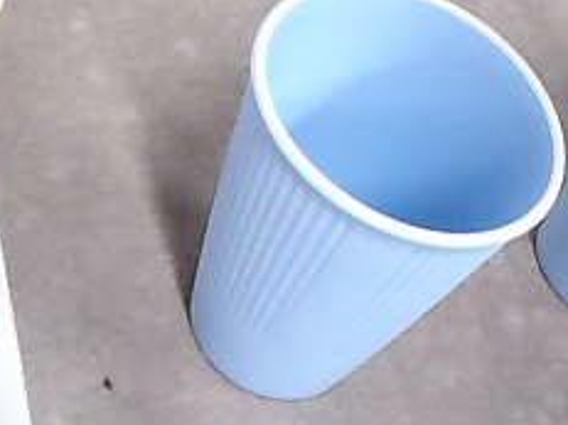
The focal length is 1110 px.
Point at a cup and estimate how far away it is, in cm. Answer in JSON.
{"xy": [397, 143], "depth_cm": 32.5}
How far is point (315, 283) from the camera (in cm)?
27.9
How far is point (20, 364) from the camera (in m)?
0.324
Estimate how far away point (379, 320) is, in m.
0.295
